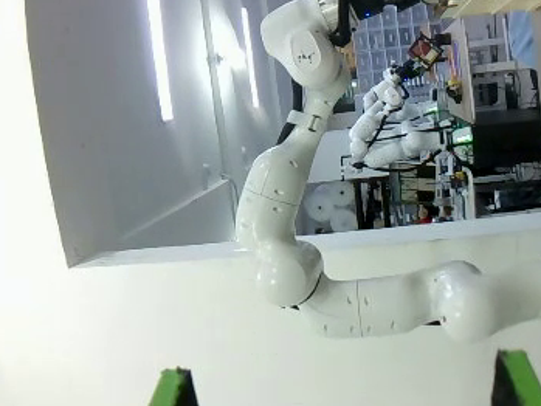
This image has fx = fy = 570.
1. how much farther is the spot at pixel (220, 364) compared to the spot at pixel (299, 17)
0.67 m
2. Where along the depth axis is the spot at pixel (323, 13), counting from the camera?
0.98 m
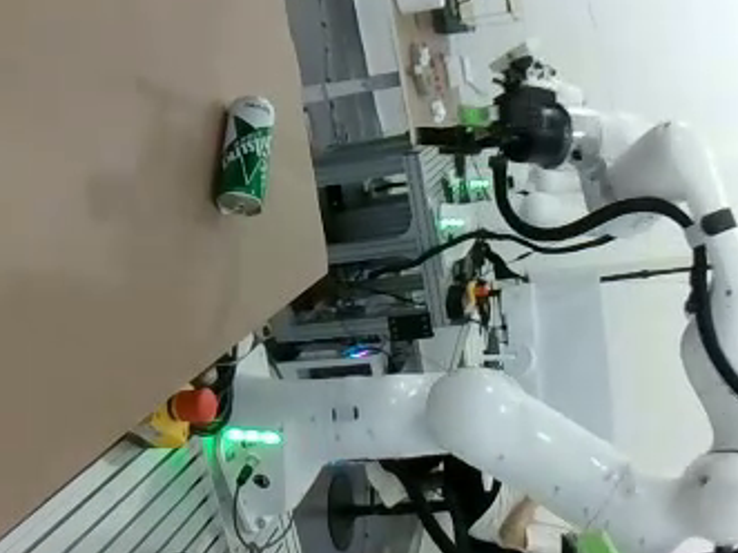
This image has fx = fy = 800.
3. Where along the depth axis is the spot at pixel (447, 92), counting from the camera?
2.95 m
